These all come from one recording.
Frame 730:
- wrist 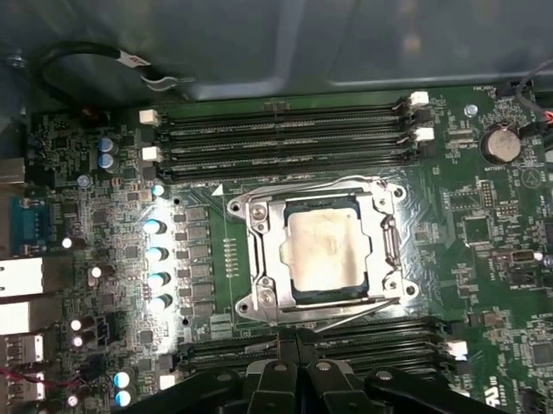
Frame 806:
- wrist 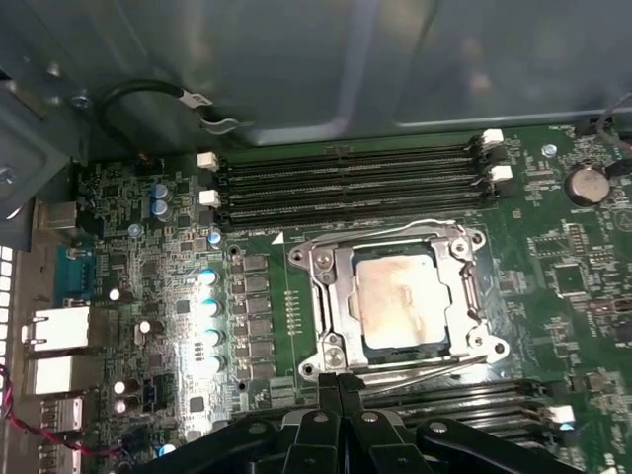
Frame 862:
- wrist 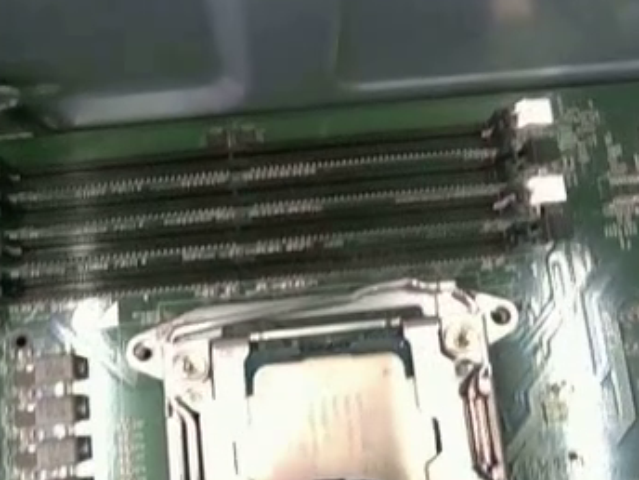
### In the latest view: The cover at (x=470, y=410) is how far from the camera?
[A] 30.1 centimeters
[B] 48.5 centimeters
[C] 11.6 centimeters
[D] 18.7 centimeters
[D] 18.7 centimeters

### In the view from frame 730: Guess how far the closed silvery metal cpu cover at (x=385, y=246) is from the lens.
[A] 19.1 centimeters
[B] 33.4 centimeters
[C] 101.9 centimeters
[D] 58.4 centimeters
[A] 19.1 centimeters

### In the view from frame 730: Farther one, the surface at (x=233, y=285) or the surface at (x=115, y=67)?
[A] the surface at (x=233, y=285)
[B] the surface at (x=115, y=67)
[A] the surface at (x=233, y=285)

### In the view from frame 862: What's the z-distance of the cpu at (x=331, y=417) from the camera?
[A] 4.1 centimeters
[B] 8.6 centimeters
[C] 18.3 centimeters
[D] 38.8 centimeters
[C] 18.3 centimeters

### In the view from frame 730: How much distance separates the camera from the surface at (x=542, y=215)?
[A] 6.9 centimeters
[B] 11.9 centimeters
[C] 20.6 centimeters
[C] 20.6 centimeters

